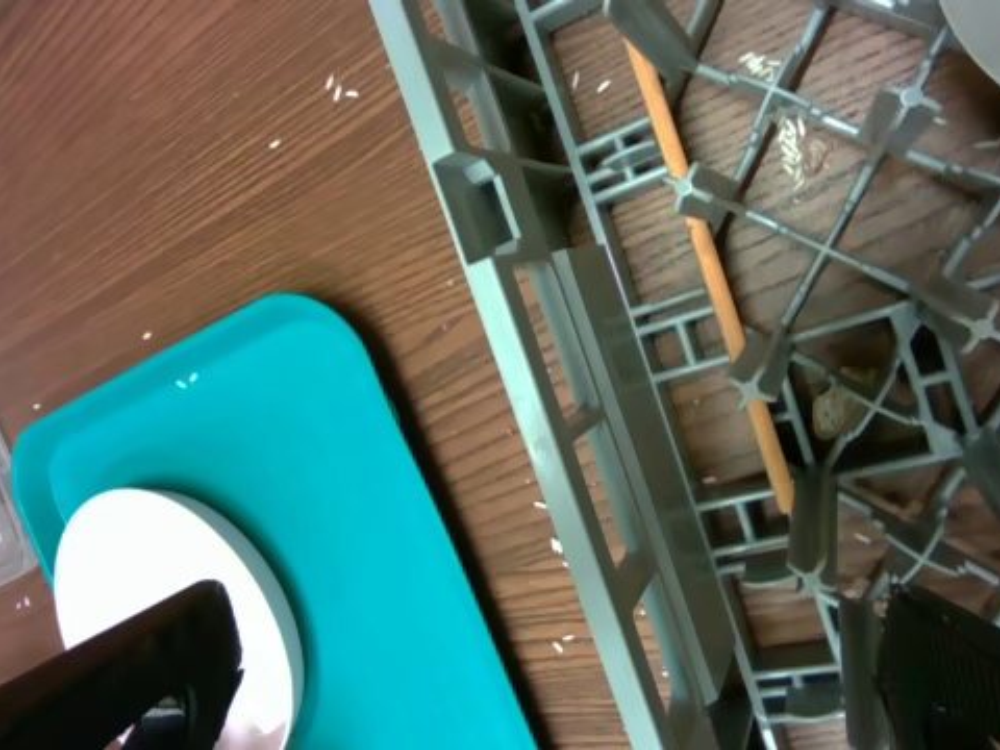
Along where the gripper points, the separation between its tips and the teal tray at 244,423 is 24.4 centimetres.
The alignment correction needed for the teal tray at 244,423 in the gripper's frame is 16.9 centimetres to the left and 10.5 centimetres down.
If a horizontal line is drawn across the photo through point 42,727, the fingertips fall above it.
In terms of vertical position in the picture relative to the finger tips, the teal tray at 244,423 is further up.
